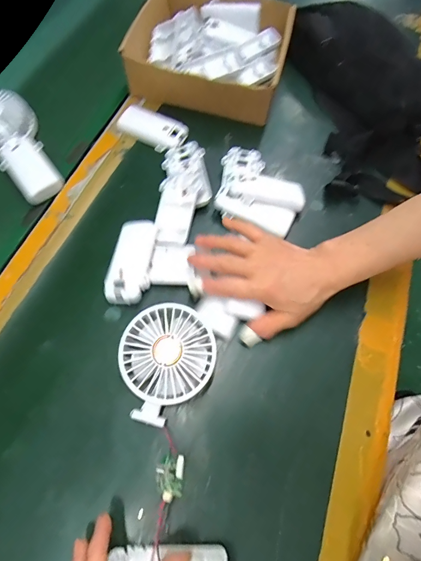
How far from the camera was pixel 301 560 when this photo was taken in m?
0.302

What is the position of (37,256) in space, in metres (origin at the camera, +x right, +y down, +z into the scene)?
(-0.199, -0.030, 0.397)

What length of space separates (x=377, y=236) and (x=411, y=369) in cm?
94.6

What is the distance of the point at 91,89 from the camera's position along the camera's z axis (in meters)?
0.603

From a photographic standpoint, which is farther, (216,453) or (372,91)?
(372,91)

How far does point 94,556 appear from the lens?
0.879 feet

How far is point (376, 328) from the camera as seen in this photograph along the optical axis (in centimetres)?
37.3

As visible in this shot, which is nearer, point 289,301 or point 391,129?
point 289,301

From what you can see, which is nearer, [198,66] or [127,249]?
[127,249]

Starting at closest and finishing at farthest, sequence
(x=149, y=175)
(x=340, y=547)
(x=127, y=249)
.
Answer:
1. (x=340, y=547)
2. (x=127, y=249)
3. (x=149, y=175)

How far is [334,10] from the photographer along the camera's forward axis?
1.520 feet

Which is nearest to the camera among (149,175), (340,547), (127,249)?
(340,547)

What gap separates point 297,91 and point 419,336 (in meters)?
0.931

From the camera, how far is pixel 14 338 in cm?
35.4

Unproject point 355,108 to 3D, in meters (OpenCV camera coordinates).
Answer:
(0.209, -0.250, 0.479)

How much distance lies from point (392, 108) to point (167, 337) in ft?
1.378

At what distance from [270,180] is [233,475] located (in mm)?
312

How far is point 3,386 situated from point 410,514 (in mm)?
349

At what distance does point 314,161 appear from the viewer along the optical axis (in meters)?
0.445

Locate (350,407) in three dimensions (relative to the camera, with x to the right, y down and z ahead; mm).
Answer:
(135, 119, 345)

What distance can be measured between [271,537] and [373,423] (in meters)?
0.133

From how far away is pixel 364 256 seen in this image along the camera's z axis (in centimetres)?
33.6

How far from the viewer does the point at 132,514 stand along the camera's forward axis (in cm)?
31.7
